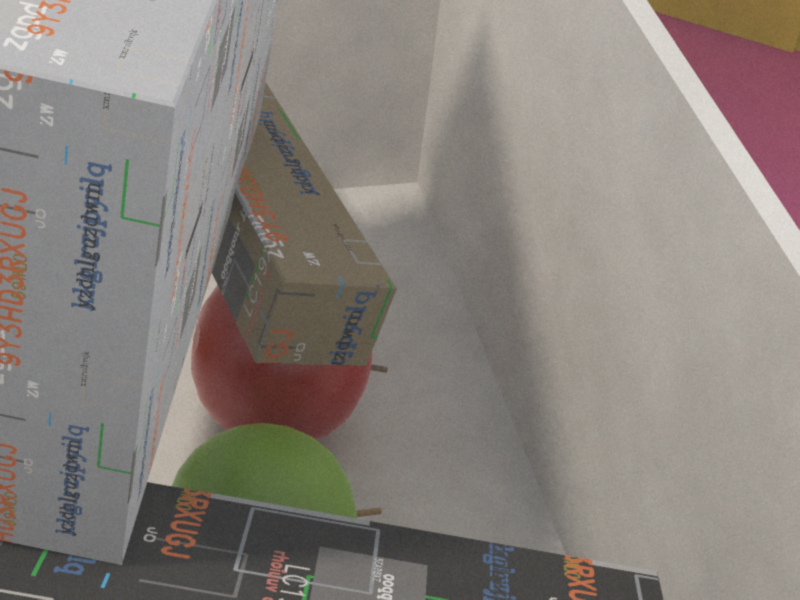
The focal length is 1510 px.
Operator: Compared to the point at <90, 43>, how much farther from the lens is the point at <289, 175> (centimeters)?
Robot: 24.0
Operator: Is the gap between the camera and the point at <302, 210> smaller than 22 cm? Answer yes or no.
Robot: No.
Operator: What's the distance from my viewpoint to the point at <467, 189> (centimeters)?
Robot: 67.7
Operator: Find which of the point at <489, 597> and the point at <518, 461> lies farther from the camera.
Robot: point at <518, 461>
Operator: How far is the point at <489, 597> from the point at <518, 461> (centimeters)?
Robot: 18.8
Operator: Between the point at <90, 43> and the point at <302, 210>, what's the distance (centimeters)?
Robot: 22.4
